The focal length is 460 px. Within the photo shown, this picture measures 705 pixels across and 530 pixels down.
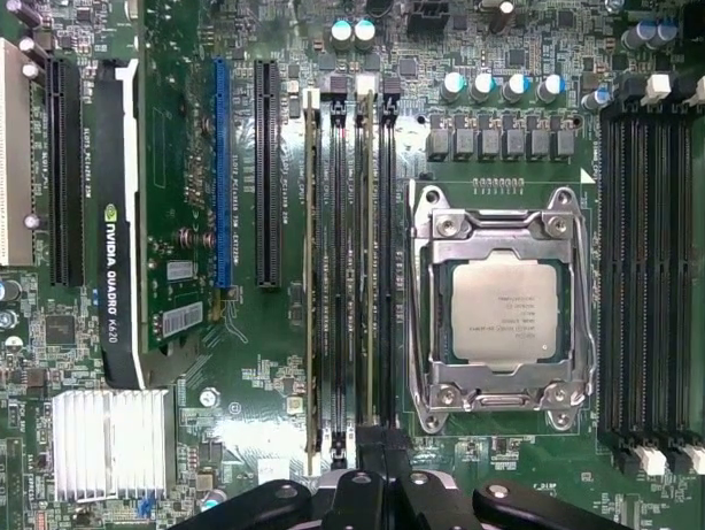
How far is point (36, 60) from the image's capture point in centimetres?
17.9

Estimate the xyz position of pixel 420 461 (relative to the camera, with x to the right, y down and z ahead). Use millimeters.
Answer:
(29, 83, 189)

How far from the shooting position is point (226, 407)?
188 millimetres

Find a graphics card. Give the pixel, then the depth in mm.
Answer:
(118, 245), 118 mm

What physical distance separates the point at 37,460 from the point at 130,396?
2.05 inches

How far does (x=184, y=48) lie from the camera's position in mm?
143

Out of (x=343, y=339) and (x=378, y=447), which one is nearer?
(x=378, y=447)

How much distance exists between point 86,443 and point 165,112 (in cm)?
13.3

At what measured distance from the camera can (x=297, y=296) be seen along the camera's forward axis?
188 millimetres

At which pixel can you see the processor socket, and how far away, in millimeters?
(502, 307), 184 millimeters

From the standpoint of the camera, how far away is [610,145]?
189 mm

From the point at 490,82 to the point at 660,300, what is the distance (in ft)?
0.38

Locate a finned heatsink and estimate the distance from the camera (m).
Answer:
[107, 443], 0.176 m

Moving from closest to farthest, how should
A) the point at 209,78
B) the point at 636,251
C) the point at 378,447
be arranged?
the point at 378,447, the point at 209,78, the point at 636,251

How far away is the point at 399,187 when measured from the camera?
0.623 feet

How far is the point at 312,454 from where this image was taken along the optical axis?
174 millimetres

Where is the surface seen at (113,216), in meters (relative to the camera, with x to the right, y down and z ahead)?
(-0.063, -0.013, 0.118)

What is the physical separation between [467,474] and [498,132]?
0.470 ft

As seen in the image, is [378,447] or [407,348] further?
[407,348]

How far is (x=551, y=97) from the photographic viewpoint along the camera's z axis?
18.6 centimetres
